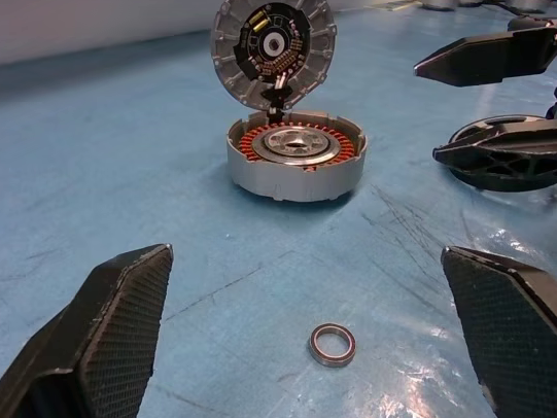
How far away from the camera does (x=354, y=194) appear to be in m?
0.276

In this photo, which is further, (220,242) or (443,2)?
(443,2)

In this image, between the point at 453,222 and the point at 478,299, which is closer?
the point at 478,299

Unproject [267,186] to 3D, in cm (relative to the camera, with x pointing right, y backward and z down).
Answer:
(-0.7, -25.9, -1.4)

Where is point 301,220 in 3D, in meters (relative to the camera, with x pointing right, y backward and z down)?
(0.014, -0.249, 0.008)

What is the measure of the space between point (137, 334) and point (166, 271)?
0.078ft

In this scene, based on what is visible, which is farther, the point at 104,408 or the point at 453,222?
the point at 453,222

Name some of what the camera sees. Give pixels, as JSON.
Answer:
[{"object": "small dark ring", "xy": [334, 344]}]

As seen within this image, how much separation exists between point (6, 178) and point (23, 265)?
10.4cm

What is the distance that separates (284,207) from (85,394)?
205mm

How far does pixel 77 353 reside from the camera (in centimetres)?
6.1

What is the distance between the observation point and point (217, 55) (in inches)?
11.22

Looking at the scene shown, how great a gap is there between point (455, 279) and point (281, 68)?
241mm

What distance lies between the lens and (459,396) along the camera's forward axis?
0.159 m

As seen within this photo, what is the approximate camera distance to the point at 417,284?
0.209m

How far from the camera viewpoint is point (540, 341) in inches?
2.73

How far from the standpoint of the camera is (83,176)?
285 mm

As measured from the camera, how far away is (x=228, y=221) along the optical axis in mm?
246
